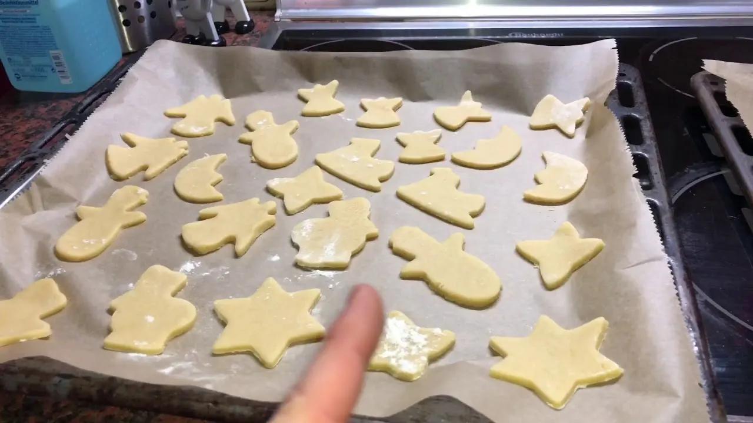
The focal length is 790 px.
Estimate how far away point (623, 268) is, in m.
0.48
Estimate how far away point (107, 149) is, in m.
0.61
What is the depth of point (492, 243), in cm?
53.1
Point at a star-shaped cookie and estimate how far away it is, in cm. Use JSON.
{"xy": [556, 359], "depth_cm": 44.0}
